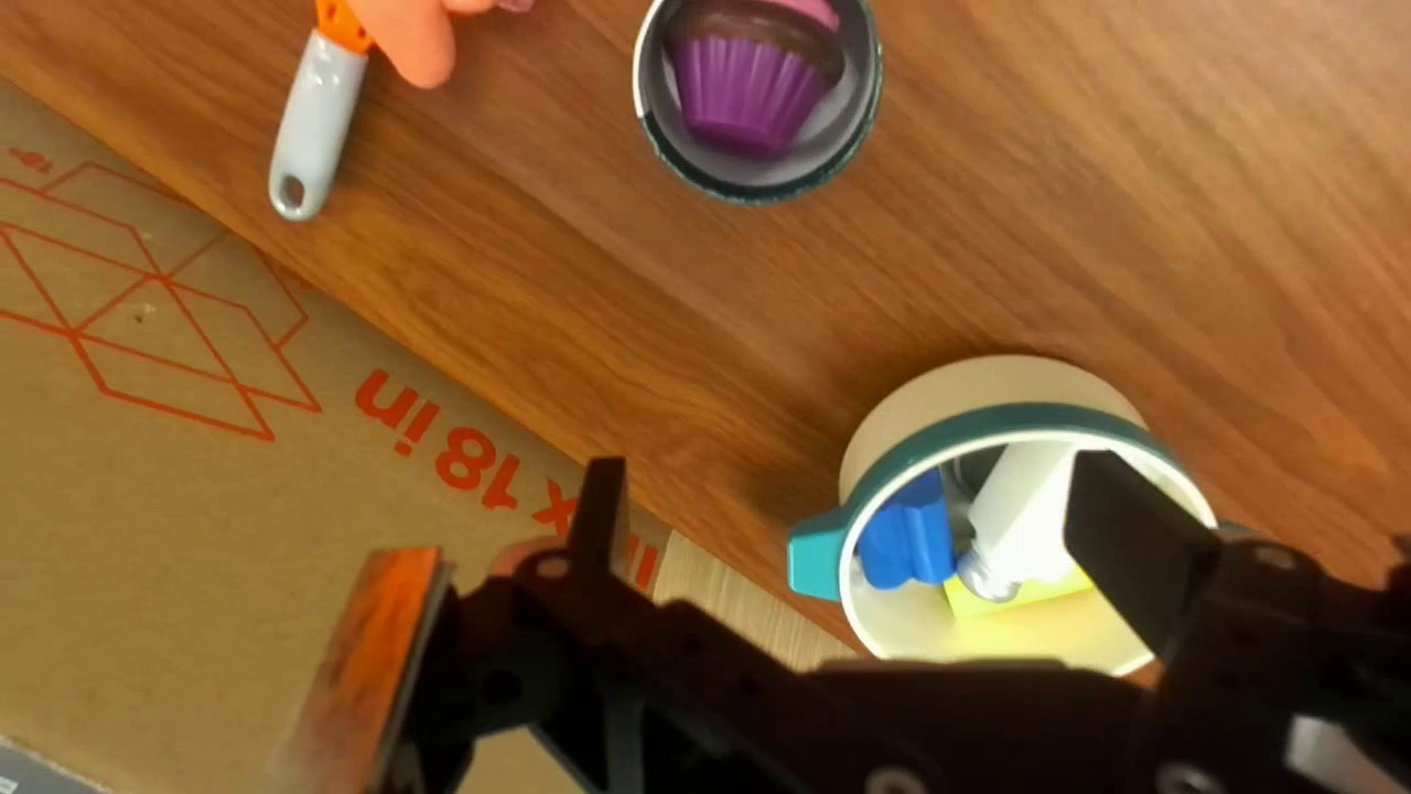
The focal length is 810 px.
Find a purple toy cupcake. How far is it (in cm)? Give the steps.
Pixel: (752, 47)
Edge pixels: (676, 78), (840, 78)
Apparent span = 840 - 676 = 164 px
True span ≈ 4.4 cm
Depth = focal length · true span / apparent span = 810 · 4.4 / 164 = 21.7 cm
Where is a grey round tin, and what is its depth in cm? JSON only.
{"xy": [742, 180], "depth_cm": 23.0}
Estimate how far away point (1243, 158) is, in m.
0.261
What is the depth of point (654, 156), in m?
0.282
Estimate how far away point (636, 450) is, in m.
0.348
